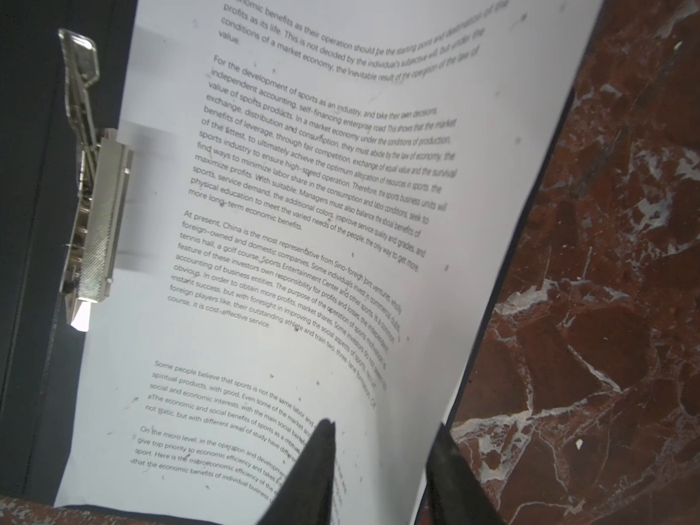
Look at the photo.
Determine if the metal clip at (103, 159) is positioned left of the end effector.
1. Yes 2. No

1. Yes

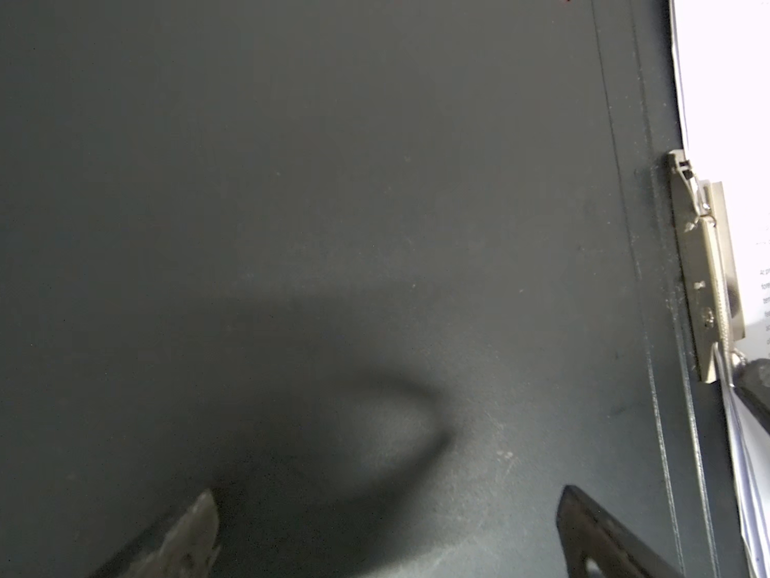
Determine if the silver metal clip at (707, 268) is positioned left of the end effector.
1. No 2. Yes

1. No

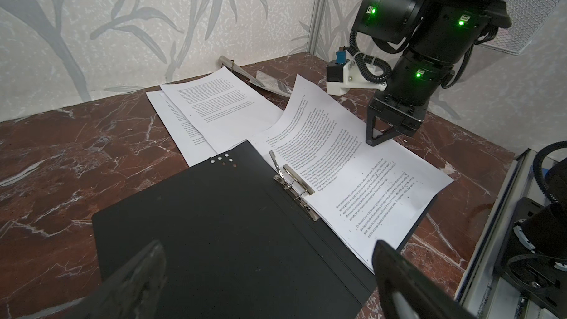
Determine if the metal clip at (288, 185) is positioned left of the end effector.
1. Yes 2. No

2. No

